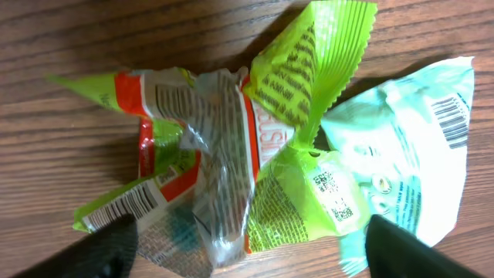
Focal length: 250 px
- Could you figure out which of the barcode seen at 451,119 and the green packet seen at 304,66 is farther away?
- The barcode.
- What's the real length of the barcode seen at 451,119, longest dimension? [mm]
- 23 millimetres.
